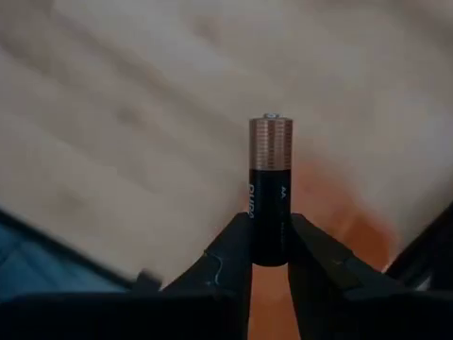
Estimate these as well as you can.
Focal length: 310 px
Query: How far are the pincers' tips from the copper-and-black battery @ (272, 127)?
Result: 3.5 cm
